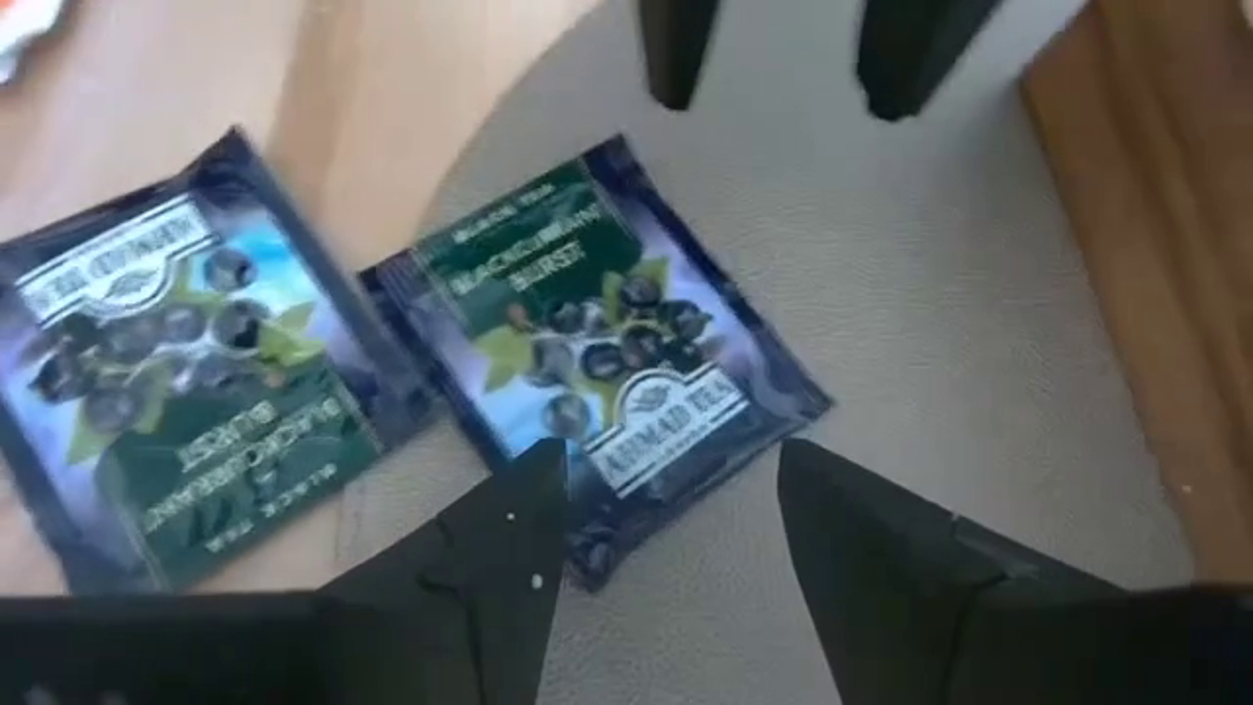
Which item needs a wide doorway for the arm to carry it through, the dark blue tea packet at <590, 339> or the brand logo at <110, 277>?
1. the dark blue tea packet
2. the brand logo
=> 1
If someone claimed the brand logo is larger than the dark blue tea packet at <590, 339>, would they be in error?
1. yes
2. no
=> 1
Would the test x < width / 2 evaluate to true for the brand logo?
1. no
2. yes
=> 2
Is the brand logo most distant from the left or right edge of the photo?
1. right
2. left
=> 1
